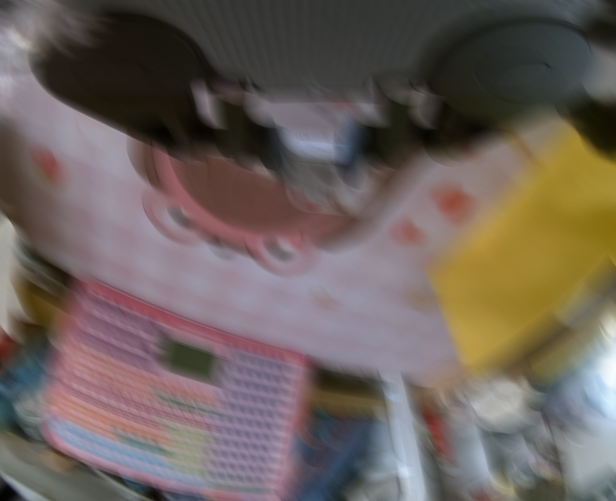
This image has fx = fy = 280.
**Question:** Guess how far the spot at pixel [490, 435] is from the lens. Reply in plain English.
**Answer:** Looking through the camera, the spot at pixel [490, 435] is about 22.3in away.

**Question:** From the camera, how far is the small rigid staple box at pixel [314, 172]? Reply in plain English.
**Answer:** Measured from the camera, the small rigid staple box at pixel [314, 172] is 5.1in away.

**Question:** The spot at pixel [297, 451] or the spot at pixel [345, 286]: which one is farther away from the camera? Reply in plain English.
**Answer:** In this photo, of the spot at pixel [297, 451] and the spot at pixel [345, 286], the more distant one is the spot at pixel [297, 451].

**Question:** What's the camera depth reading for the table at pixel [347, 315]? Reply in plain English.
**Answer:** The depth of the table at pixel [347, 315] is 12.7in.

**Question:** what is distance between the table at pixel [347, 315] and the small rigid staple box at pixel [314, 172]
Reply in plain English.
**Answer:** The estimated distance from the small rigid staple box at pixel [314, 172] to the table at pixel [347, 315] is 8.9in.

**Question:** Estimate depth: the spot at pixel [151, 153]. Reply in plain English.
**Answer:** Measured from the camera, the spot at pixel [151, 153] is 7.1in away.

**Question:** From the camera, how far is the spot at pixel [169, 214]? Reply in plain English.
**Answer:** The scene depth at the spot at pixel [169, 214] is 8.6in.

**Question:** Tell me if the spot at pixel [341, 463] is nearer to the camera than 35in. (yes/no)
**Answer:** Yes.

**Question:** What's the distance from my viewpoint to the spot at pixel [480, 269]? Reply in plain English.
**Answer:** The distance between the lens and the spot at pixel [480, 269] is 9.1in.

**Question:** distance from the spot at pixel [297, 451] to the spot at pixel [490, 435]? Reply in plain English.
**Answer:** A string stretched from the spot at pixel [297, 451] to the spot at pixel [490, 435] would measure 23.4in.

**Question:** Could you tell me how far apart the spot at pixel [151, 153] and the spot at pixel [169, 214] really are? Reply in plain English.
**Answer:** As the crow flies, the spot at pixel [151, 153] to the spot at pixel [169, 214] is 2.2in.

